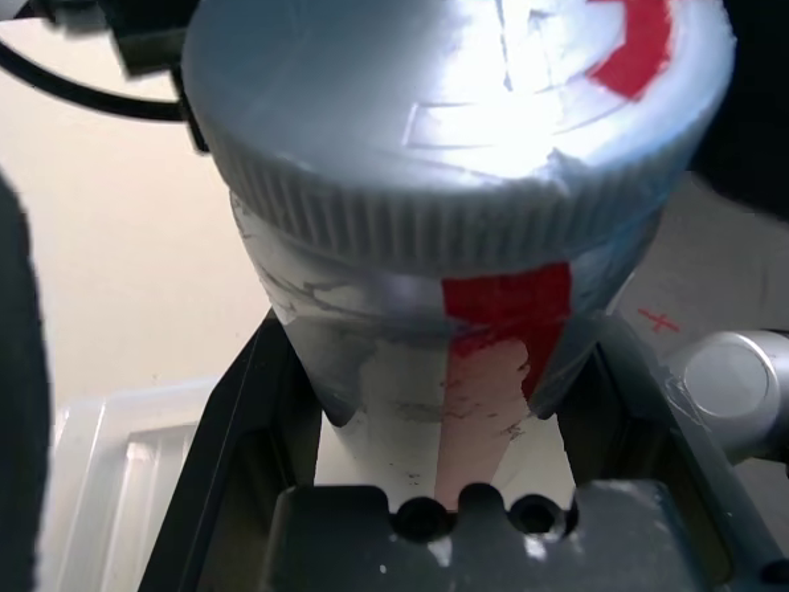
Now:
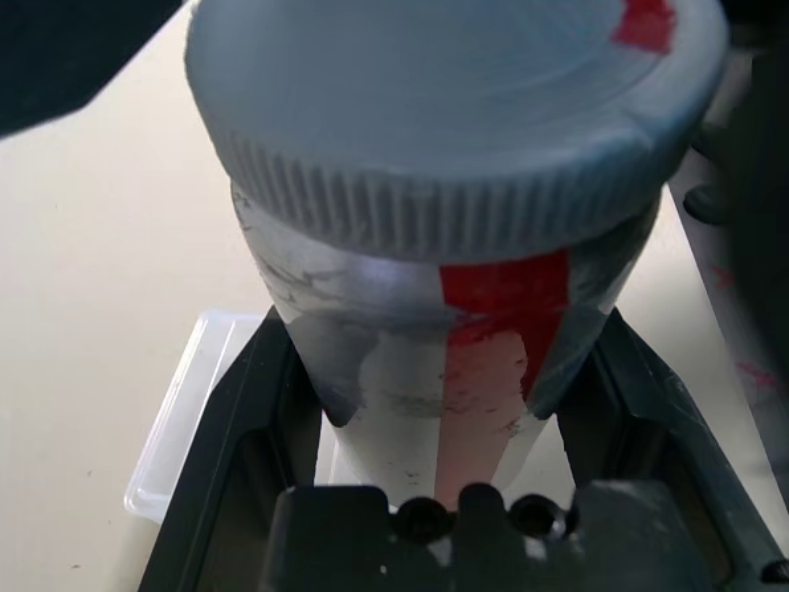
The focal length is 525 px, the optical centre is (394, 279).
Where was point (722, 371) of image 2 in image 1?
hidden
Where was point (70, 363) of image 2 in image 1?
out of view
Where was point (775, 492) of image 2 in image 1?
hidden
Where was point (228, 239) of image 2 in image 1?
[92, 304]
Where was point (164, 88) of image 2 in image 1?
[0, 136]
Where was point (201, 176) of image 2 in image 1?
[55, 236]
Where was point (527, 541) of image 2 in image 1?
on the gripper
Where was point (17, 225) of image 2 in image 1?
out of view
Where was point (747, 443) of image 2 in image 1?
hidden
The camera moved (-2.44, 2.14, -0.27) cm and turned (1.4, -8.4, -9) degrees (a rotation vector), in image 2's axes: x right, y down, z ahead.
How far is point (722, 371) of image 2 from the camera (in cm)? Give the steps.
In image 1: hidden, so can't triangulate
Depth ~ 24.3 cm
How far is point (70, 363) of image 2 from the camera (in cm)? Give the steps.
In image 1: out of view, so can't triangulate
Depth ~ 24.9 cm
